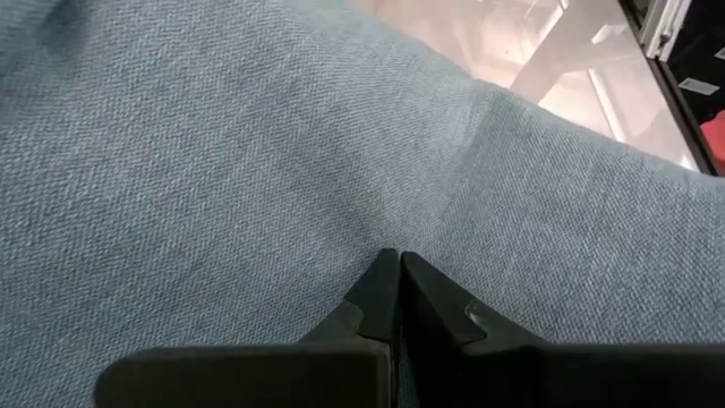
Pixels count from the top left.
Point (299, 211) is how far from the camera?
0.102m
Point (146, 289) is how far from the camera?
0.093m
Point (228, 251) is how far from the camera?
0.096m
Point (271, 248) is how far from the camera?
0.099m
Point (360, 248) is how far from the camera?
0.108m
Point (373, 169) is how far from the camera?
0.110m
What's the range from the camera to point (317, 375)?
0.035m
